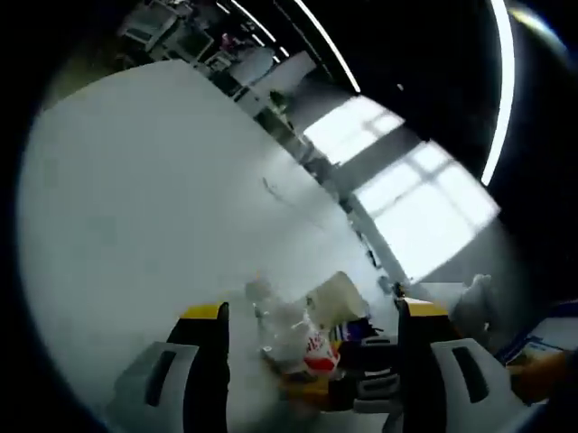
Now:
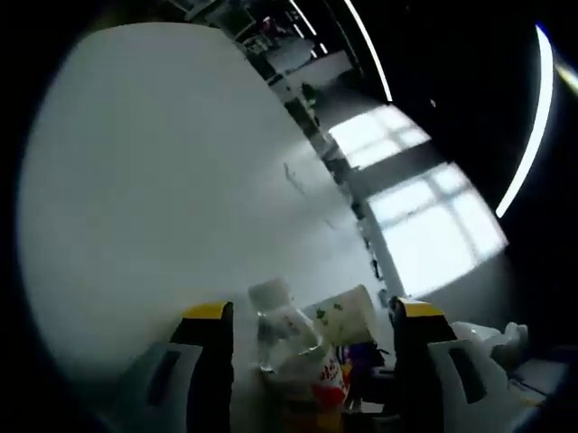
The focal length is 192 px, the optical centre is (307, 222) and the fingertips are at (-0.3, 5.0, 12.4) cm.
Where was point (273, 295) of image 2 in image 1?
[258, 289]
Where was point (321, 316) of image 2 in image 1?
[309, 302]
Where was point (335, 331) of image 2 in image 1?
[323, 313]
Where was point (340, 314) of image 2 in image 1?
[325, 298]
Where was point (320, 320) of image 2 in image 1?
[309, 306]
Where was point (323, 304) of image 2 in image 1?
[311, 292]
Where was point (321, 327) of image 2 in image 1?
[310, 311]
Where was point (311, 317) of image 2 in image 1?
[302, 304]
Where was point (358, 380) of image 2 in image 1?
[348, 352]
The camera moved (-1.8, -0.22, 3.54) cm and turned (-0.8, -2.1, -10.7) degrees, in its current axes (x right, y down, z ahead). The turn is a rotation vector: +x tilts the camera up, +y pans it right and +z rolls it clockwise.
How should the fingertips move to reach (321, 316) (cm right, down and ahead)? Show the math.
In image 1: (309, 302)
Lens distortion: too large to triangulate
Estimated depth: about 17.3 cm
Right of the camera: about 1.4 cm
Down from the camera: about 9.2 cm
Offset = (right, down, depth) - fingertips = (1.4, 9.2, 17.3) - (-0.3, 5.0, 12.4) = (1.7, 4.2, 4.9) cm
Would closing now pinch that exact spot? no
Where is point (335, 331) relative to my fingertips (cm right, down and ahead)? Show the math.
In image 1: (323, 313)
Lens distortion: too large to triangulate
Estimated depth: about 16.2 cm
Right of the camera: about 2.7 cm
Down from the camera: about 10.5 cm
Offset = (right, down, depth) - fingertips = (2.7, 10.5, 16.2) - (-0.3, 5.0, 12.4) = (3.0, 5.5, 3.8) cm
Would closing now pinch that exact spot? no
